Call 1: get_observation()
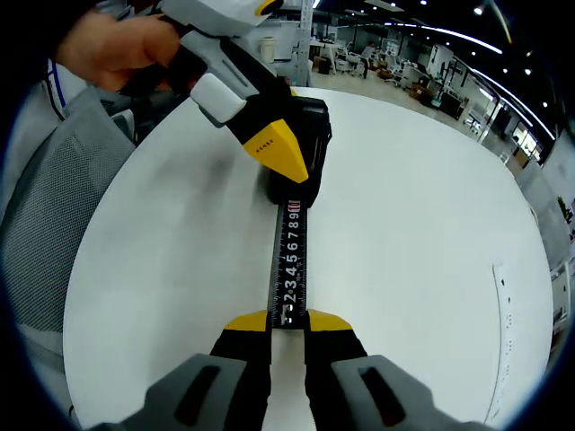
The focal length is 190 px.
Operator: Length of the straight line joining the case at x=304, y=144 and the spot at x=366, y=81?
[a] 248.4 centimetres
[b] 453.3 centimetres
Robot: [b]
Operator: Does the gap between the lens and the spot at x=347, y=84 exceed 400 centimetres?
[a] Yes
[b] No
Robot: [b]
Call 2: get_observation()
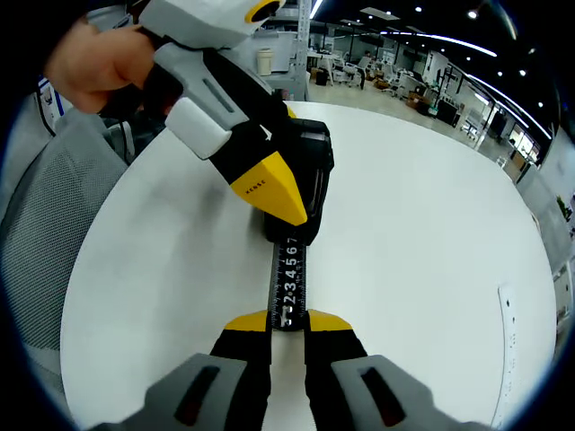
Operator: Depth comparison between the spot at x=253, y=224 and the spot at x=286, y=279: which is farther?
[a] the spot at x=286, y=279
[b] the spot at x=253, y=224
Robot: [b]
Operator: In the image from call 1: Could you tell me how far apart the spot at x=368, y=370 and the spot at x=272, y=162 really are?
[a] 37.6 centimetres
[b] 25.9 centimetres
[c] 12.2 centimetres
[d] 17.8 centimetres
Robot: [c]
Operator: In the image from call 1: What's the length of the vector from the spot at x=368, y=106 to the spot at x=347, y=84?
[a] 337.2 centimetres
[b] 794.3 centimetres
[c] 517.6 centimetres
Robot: [a]
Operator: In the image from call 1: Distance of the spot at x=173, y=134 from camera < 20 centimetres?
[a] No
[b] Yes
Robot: [a]
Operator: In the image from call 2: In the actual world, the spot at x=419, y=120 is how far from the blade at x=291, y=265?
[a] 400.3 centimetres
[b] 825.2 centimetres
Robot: [a]
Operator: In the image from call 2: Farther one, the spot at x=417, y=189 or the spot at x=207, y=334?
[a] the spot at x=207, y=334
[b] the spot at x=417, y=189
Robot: [b]
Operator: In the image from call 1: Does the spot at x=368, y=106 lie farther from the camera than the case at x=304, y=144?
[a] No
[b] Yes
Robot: [b]
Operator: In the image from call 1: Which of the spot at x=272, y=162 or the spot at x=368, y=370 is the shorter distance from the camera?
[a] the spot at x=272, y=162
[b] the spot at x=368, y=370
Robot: [b]
